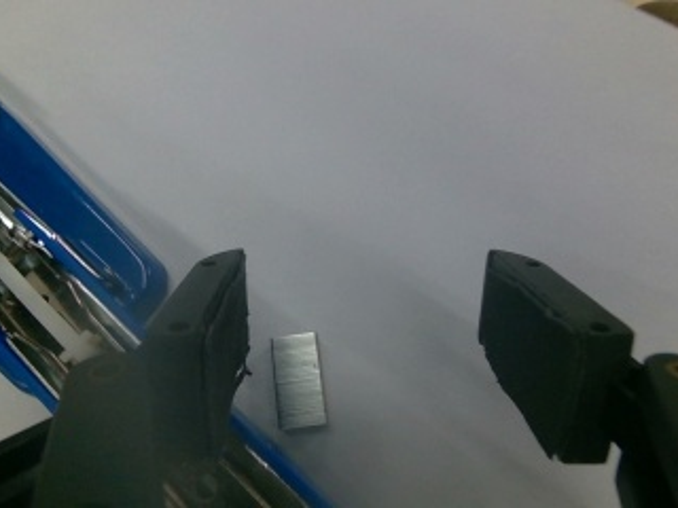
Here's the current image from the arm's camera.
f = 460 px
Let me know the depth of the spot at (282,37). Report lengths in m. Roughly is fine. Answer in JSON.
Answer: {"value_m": 0.17}
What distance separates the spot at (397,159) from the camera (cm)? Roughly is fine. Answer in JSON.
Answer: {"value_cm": 15}
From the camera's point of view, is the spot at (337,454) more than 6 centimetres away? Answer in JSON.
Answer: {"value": true}
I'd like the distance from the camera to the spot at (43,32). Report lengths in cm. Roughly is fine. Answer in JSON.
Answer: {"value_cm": 17}
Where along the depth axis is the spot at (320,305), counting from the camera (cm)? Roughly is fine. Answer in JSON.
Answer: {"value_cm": 13}
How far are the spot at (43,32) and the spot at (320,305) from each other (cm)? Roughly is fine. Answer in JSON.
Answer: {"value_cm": 15}
